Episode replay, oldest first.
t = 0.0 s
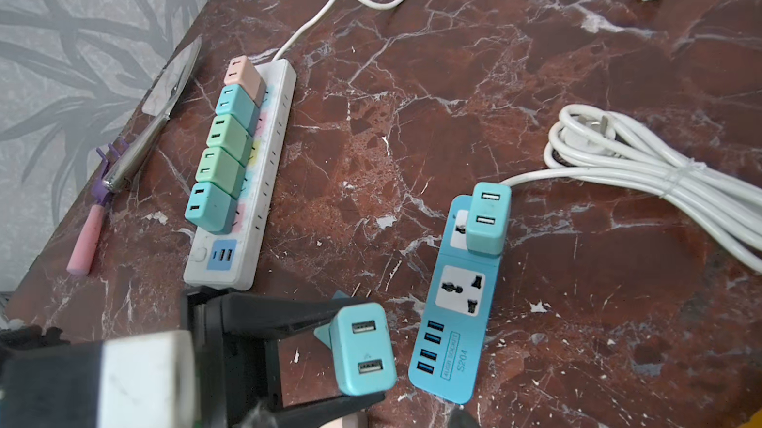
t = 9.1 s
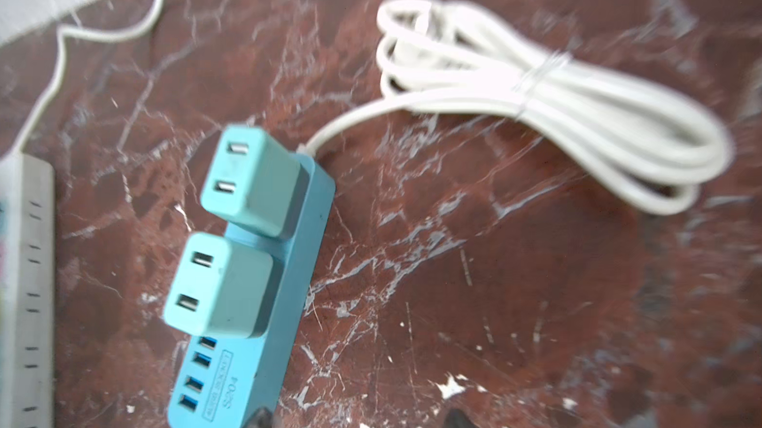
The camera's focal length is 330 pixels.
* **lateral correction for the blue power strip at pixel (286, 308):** left
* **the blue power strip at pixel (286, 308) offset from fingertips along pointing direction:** 8.8 cm
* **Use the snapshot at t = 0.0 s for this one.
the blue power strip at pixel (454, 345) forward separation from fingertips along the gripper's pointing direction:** 13.2 cm
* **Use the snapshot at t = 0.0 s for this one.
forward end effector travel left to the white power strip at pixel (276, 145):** 36.6 cm
